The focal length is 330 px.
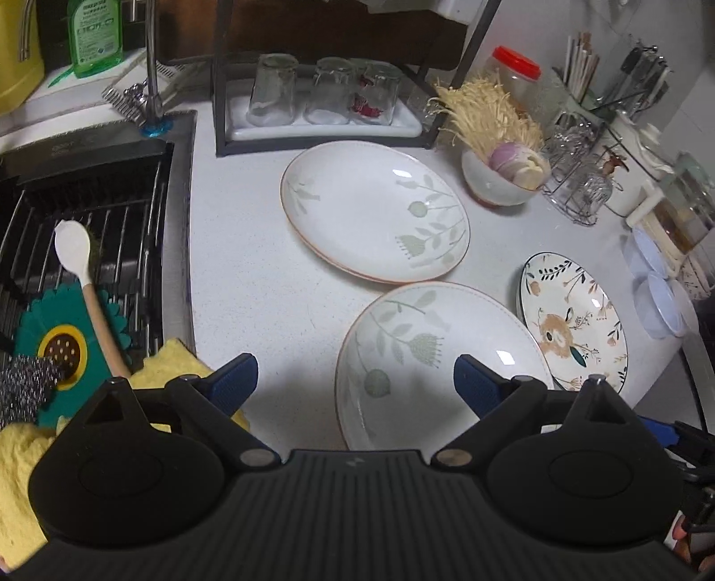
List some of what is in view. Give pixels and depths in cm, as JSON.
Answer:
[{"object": "bowl", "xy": [496, 179], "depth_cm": 33.7}, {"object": "floral plate", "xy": [574, 322], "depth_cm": 32.3}, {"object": "spoon", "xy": [78, 255], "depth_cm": 27.4}]

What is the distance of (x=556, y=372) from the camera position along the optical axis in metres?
0.279

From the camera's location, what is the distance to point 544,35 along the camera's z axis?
0.433 m

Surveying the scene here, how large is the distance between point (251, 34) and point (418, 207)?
284 millimetres

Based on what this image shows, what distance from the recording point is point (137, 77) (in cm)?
31.9

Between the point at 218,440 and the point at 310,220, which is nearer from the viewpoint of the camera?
the point at 218,440

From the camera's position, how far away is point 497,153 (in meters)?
0.329

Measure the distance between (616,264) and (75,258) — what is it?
77.4cm

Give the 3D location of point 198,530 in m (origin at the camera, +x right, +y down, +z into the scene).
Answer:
(-0.025, 0.039, 0.037)

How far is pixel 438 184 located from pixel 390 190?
0.174 feet

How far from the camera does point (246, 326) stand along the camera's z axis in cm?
24.0

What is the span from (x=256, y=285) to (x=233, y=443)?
0.206m

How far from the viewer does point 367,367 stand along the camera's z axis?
0.232 metres

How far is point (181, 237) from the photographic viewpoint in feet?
0.870

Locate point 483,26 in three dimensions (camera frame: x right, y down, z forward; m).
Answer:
(0.149, -0.298, 0.286)

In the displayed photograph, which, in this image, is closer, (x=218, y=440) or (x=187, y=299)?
(x=218, y=440)

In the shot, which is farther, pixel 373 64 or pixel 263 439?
pixel 373 64

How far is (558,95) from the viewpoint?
18.71 inches
